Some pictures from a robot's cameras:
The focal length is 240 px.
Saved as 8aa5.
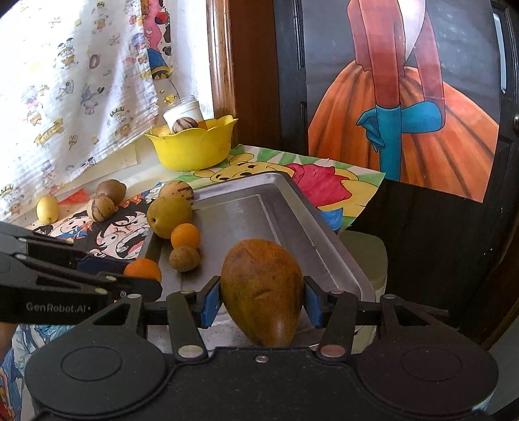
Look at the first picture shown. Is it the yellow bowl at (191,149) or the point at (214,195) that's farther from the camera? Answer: yellow bowl at (191,149)
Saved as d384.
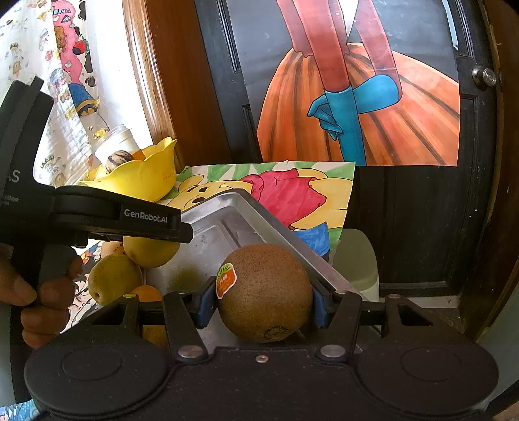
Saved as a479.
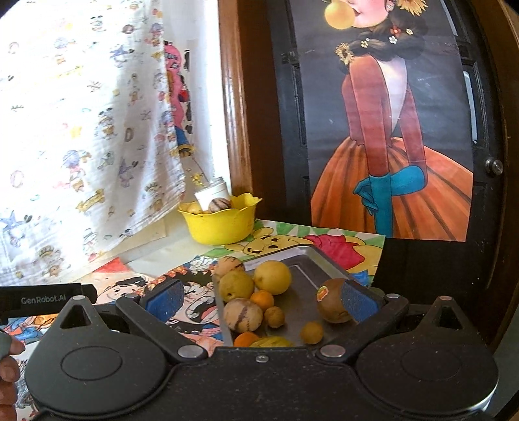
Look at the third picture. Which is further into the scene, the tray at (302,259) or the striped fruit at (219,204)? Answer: striped fruit
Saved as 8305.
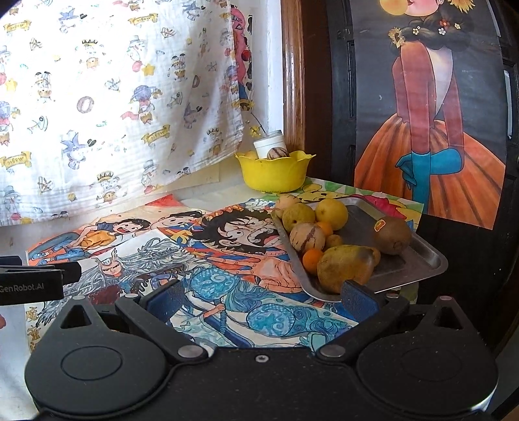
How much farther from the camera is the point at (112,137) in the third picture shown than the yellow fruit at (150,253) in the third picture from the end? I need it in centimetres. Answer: 22.6
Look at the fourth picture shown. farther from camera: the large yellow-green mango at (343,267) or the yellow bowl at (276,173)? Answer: yellow bowl
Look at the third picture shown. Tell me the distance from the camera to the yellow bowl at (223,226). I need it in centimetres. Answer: 55.7
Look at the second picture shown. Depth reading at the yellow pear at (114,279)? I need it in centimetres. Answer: 18.1
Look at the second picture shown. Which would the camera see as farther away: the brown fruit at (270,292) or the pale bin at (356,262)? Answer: pale bin
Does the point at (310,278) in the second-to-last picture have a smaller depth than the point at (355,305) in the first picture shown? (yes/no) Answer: No
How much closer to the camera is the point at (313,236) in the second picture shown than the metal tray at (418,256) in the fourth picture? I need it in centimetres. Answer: 8.5
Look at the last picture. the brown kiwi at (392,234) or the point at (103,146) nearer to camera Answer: brown kiwi at (392,234)
